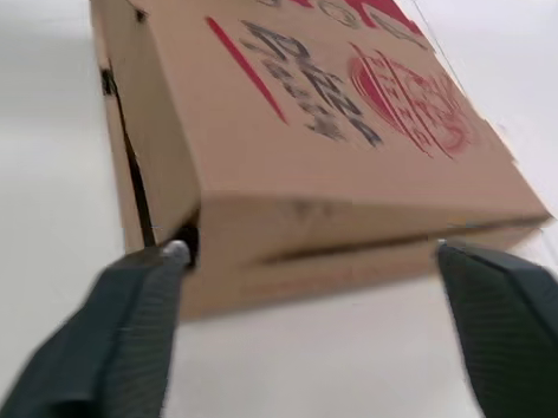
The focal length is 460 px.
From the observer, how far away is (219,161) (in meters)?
0.138

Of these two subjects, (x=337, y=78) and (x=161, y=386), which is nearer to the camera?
(x=161, y=386)

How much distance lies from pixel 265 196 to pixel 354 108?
0.088m

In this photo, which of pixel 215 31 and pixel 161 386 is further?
pixel 215 31

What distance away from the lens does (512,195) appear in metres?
0.220

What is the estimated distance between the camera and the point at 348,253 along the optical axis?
18.3cm

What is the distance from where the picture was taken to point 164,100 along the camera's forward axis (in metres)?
0.156

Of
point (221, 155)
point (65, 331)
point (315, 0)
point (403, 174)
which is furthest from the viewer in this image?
point (315, 0)

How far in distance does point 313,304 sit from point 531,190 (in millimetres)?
126

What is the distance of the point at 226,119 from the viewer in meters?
0.156

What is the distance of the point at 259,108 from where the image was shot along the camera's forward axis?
0.171 meters

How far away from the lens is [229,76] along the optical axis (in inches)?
6.94

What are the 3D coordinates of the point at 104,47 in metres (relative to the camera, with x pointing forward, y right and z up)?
(0.228, -0.086, 0.080)

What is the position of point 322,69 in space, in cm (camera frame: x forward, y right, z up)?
(21.4, 2.0, 6.5)

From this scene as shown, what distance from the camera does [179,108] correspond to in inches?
5.84

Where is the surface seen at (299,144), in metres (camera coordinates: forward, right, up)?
(0.167, 0.007, 0.023)

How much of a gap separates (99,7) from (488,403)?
246mm

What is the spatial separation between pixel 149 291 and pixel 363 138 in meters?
0.137

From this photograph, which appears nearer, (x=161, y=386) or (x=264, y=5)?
(x=161, y=386)

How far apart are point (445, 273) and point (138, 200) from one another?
0.405ft

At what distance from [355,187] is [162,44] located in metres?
0.086

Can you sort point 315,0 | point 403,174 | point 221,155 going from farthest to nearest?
1. point 315,0
2. point 403,174
3. point 221,155

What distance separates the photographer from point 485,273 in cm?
8.1
